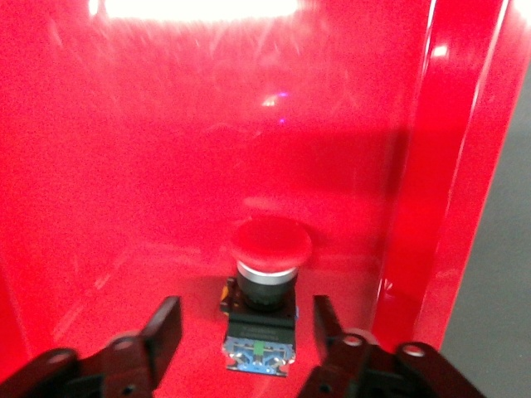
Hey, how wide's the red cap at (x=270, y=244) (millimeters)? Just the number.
35
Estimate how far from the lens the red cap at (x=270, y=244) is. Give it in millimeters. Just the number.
141
